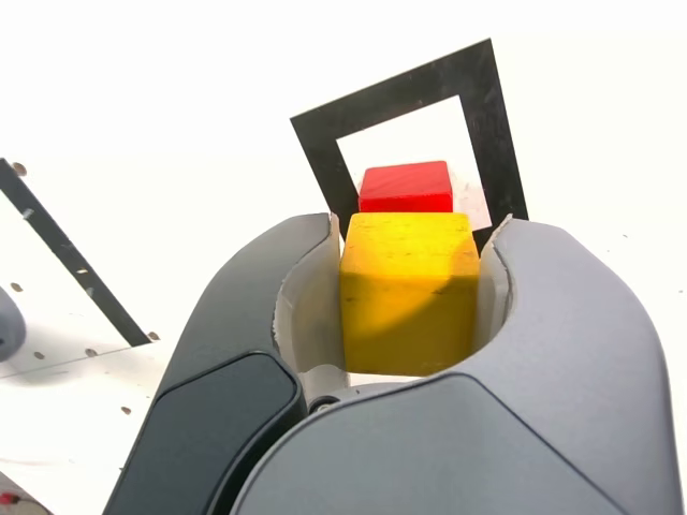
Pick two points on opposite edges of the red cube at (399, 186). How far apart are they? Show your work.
Real size: about 4.1 cm
Edges: (361, 186), (451, 186)
Size in the image = 451 - 361 = 90 px
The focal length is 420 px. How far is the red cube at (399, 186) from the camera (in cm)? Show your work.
Distance = focal length * real size / size in the image = 420 * 4.1 / 90 = 19.1 cm
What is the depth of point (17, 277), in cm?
29.2
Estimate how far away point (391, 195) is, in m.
0.18
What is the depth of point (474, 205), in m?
0.21
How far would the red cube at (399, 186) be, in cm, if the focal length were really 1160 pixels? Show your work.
Distance = focal length * real size / size in the image = 1160 * 4.1 / 90 = 52.8 cm
